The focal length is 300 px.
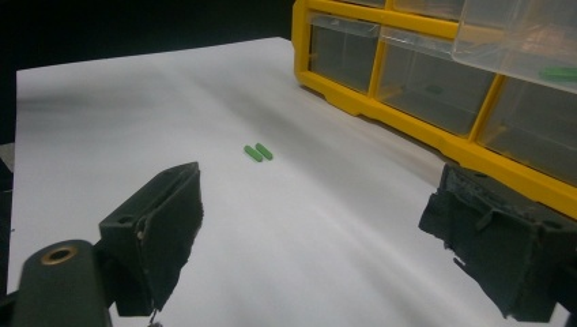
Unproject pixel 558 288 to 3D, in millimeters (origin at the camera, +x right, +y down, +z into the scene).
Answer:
(58, 27, 64)

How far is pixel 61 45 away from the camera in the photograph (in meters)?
0.496

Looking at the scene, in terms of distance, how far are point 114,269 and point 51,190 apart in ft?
0.800

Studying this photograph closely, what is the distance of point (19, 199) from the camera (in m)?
0.239

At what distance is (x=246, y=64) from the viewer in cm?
52.5

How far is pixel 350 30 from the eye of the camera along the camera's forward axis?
33.2 centimetres

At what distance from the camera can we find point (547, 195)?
226 mm

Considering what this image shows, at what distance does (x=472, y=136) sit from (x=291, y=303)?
219mm

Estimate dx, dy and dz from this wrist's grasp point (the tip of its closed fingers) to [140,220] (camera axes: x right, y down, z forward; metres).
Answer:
(-0.041, 0.006, -0.048)

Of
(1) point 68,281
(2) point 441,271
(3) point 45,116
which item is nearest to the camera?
(1) point 68,281

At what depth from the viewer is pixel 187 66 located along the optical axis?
0.516 meters

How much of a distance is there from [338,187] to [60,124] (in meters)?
0.327

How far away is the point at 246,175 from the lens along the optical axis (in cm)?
26.7

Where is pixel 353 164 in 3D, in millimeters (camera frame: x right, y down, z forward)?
(62, 1, 283)

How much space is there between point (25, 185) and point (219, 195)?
0.559 feet

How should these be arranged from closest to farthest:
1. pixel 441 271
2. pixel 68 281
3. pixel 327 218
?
pixel 68 281
pixel 441 271
pixel 327 218

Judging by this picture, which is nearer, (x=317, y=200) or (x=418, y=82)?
(x=317, y=200)

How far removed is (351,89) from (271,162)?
0.161 metres

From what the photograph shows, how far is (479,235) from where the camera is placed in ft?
0.251

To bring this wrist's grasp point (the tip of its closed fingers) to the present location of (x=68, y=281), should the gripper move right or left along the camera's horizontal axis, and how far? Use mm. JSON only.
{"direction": "left", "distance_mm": 49}

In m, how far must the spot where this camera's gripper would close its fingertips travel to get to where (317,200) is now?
0.131

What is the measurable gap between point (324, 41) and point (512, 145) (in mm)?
245

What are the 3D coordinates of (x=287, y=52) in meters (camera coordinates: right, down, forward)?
(0.000, -0.221, 0.592)

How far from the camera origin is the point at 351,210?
0.762ft

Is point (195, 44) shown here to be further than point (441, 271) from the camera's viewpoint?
Yes

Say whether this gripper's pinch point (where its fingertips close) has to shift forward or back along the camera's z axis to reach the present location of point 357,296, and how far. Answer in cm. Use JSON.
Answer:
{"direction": "forward", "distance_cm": 6.1}

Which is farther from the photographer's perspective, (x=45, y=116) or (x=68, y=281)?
(x=45, y=116)
